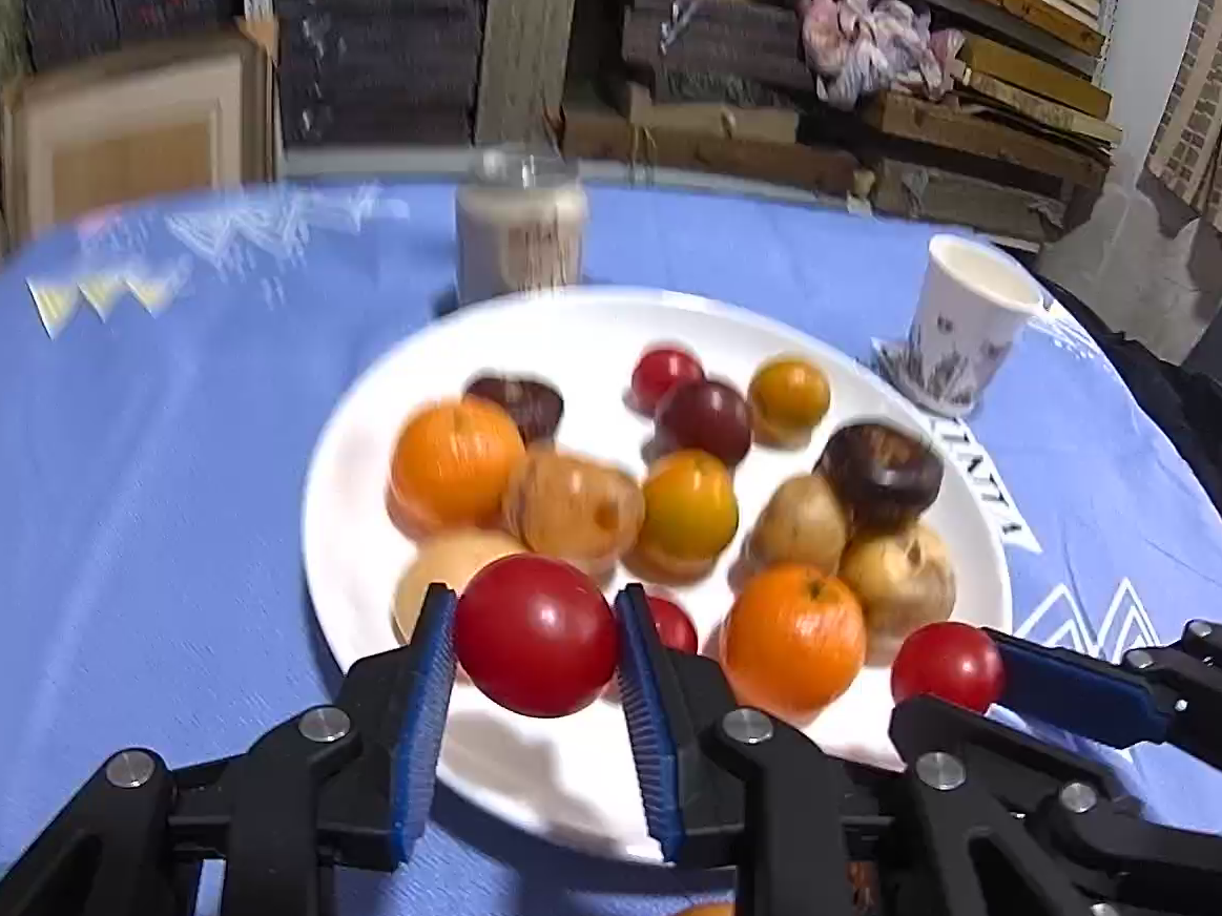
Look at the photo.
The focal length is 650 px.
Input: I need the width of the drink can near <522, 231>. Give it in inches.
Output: ~2.4 inches.
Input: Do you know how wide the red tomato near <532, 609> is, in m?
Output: ~0.032 meters.
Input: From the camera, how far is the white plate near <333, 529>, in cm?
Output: ~19.8 centimeters.
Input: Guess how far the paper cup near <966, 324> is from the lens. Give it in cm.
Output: ~27.4 centimeters.
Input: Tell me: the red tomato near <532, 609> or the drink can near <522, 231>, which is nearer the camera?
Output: The red tomato.
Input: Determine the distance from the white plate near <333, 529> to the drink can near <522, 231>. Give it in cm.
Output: ~16.1 centimeters.
